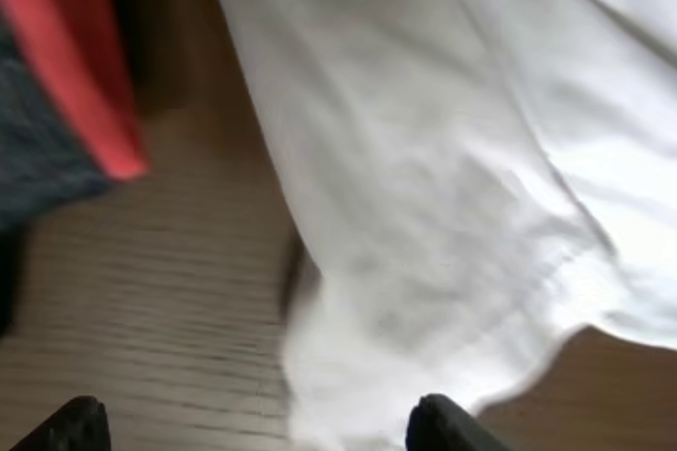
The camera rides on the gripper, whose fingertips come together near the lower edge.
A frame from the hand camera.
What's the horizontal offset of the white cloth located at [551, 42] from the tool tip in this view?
8.9 centimeters to the right
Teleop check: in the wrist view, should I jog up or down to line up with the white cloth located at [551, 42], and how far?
3.5 centimeters up
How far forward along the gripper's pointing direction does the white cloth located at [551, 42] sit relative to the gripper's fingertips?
12.1 centimeters
